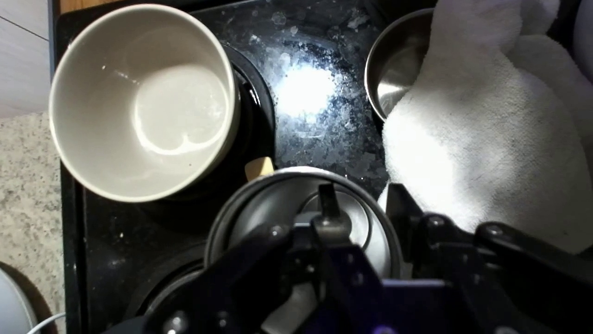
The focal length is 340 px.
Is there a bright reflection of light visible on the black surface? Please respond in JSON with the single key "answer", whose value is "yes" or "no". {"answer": "yes"}
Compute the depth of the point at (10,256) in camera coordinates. 41.2 centimeters
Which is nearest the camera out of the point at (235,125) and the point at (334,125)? The point at (235,125)
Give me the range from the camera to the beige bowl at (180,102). 32.7 centimeters
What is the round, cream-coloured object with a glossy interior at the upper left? It is an empty bowl.
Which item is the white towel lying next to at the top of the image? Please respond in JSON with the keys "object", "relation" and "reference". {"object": "white towel", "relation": "next to", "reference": "metal bowl or pot"}
